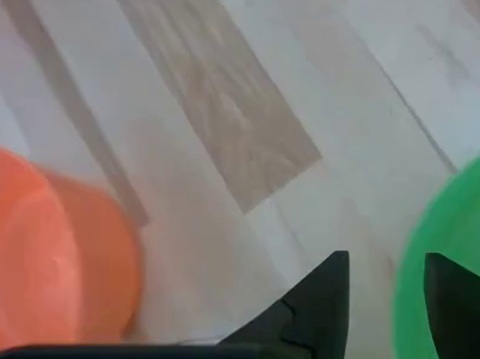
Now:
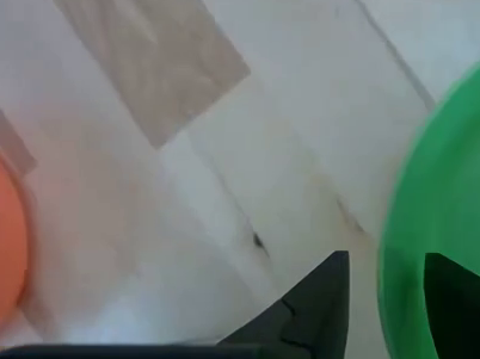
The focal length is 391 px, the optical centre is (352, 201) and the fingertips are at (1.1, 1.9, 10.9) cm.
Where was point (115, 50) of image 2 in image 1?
[218, 137]
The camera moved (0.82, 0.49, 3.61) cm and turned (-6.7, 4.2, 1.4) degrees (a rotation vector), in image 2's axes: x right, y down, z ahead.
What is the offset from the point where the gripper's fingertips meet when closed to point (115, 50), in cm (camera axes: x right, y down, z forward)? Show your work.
Match in image 1: (218, 137)
Lens distortion: small
With the camera's turn undone = (218, 137) rotated by (6.7, -4.2, -1.4) degrees = (179, 90)
Disparity in x = 179 − 115 = 64 px
Pixels from centre = 179 − 352 = -173 px
Depth = (focal length × move right − pixels from centre × move ahead) ÷ disparity = (391 × 0.82 − (-173) × 3.61) ÷ 64 = (320.62 − (-624.53)) ÷ 64 = 945.15 ÷ 64 = 14.8 cm
Right of the camera ≈ -9.1 cm
Down from the camera ≈ -5.8 cm
Offset = (right, down, depth) − fingertips = (-9.1, -5.8, 14.8) − (1.1, 1.9, 10.9) = (-10.2, -7.7, 3.9) cm
Is that point where the fingertips would close? no
